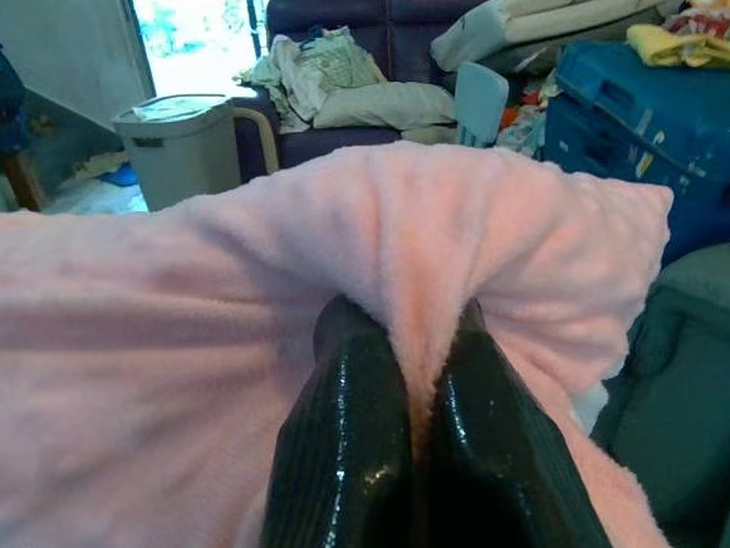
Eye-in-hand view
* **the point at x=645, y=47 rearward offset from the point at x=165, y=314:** 0.880 m
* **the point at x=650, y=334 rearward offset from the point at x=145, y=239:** 0.709 m
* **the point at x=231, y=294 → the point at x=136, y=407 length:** 0.031 m
